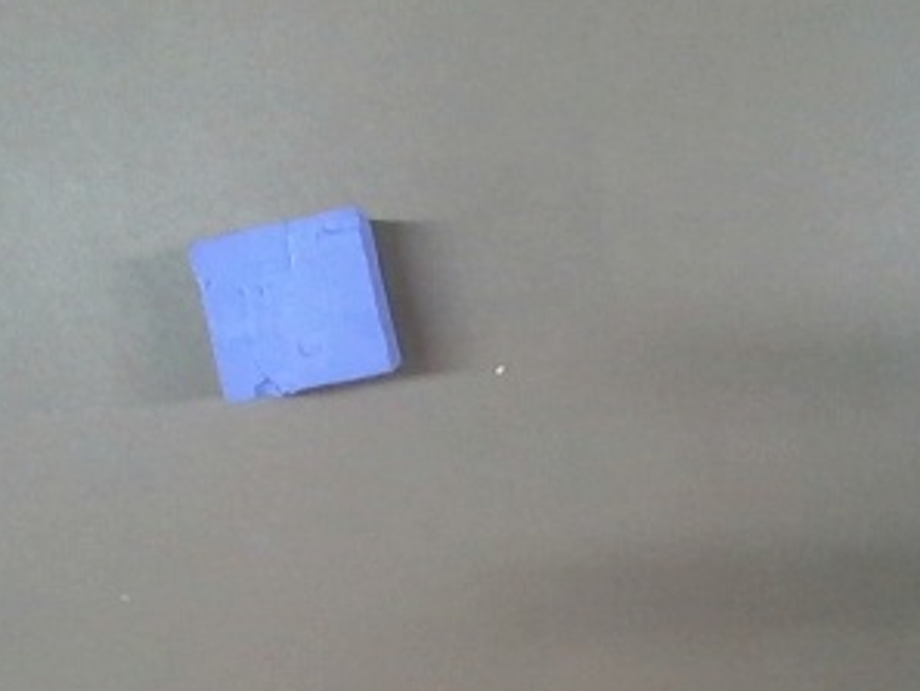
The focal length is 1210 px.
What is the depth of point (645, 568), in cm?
50.6
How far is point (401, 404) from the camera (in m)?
0.49
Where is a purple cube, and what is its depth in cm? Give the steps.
Location: (295, 299)
Edges: (209, 326), (381, 287)
Span in pixels = √((381 - 209)² + (326 - 287)²) = 176 px
Actual span ≈ 6.3 cm
Depth = focal length · actual span / span in pixels = 1210 · 6.3 / 176 = 43.3 cm
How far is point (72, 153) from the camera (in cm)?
47.1
